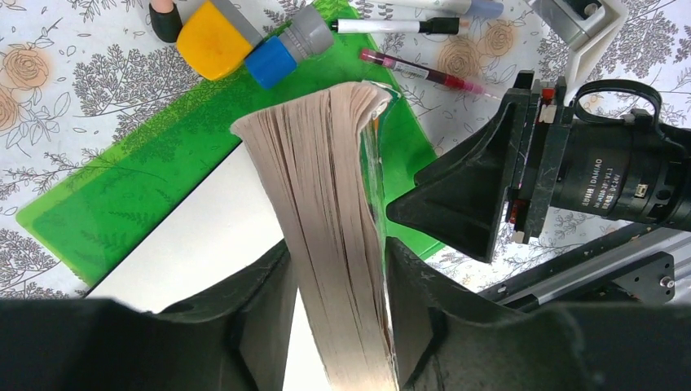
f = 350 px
The black cylindrical motor casing at 619,182 lies ahead of the gripper tips, along the gripper axis, by 5 centimetres.
The camera is separated from the book at 326,180 by 12 centimetres.
The left/right displacement of the black cylindrical motor casing at 619,182 relative to the tool tip is 15 centimetres to the right.
